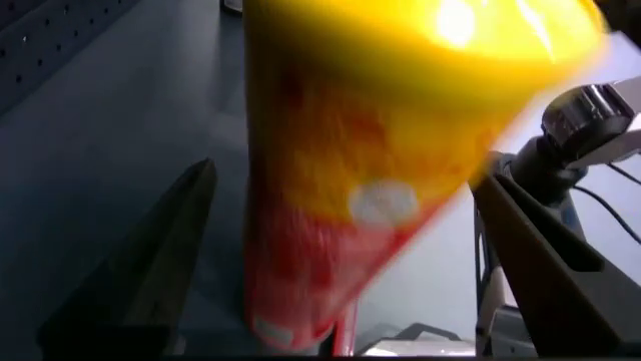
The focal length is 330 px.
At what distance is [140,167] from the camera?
0.258 metres

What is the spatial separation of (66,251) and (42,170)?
0.243ft

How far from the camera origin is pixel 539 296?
0.086m

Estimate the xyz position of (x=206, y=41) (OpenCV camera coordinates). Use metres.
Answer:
(-0.127, -0.165, 0.368)

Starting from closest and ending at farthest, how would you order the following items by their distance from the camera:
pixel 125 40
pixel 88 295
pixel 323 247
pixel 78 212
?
pixel 88 295 → pixel 323 247 → pixel 78 212 → pixel 125 40

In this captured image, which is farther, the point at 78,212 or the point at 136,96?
the point at 136,96

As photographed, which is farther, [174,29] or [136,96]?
[174,29]

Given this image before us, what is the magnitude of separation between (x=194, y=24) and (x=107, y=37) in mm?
93

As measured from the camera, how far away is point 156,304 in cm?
7.9

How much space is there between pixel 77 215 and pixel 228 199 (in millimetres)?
102

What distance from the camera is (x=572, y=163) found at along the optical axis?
417mm

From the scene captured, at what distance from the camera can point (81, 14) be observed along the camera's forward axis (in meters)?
0.319

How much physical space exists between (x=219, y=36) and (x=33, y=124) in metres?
0.203

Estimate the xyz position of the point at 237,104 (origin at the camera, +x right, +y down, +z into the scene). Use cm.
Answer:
(-7.9, -8.0, 31.6)

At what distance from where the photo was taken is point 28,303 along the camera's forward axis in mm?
192

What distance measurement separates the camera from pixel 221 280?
0.218m

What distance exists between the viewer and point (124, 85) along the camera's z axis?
308 mm

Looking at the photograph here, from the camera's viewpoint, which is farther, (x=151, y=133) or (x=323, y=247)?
(x=151, y=133)

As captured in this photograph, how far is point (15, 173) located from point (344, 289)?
0.845 ft

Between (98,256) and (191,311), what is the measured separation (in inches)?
2.88

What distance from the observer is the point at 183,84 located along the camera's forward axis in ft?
1.054

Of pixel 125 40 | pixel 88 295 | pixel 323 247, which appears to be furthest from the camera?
pixel 125 40

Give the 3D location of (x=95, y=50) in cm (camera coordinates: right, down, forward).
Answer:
(-22.8, -14.0, 33.1)
